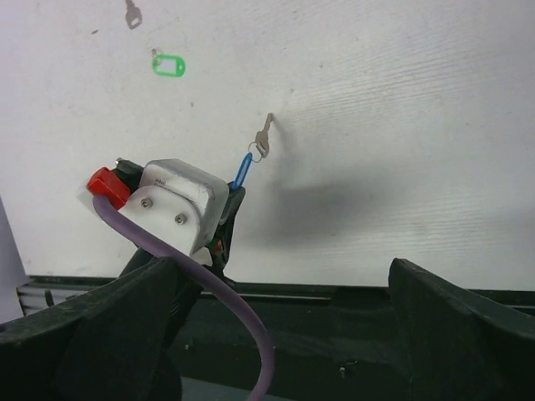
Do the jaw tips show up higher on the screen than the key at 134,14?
No.
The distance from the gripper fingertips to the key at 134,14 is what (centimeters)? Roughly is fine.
Close to 42 cm.
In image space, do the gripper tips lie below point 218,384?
No.
